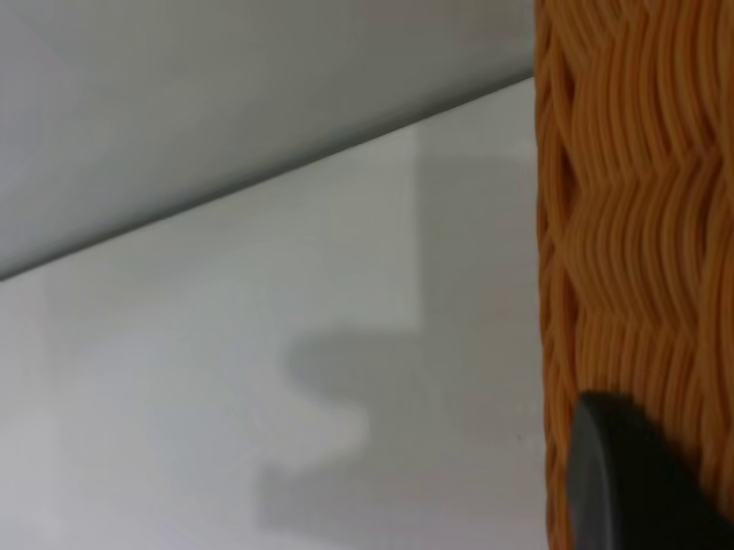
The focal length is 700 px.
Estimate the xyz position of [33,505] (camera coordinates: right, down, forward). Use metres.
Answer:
(-0.156, 0.102, 0.324)

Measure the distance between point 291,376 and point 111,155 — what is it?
13.0 cm

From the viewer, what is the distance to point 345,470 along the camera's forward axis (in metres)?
0.321

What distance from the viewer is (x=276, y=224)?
1.141ft

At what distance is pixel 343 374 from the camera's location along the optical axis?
0.330 m

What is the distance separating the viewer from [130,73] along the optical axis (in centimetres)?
27.5

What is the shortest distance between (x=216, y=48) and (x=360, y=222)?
10.7 cm

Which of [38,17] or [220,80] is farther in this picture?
[220,80]

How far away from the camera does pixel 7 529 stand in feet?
1.058

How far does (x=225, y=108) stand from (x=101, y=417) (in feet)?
0.508

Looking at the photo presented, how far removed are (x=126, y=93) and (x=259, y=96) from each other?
5.8 centimetres

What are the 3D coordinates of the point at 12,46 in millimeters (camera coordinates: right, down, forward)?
(-124, -81, 242)

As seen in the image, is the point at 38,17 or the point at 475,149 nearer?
the point at 38,17

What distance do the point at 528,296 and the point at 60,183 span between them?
8.82 inches

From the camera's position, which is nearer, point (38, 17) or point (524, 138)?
point (38, 17)

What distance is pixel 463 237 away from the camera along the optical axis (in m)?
0.342

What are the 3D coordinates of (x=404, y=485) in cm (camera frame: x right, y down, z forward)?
(1.3, 9.2, 31.9)

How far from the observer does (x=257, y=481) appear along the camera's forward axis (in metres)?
0.322

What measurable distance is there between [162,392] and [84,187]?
104 millimetres

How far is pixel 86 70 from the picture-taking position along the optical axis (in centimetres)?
26.6

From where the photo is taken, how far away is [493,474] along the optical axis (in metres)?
0.318
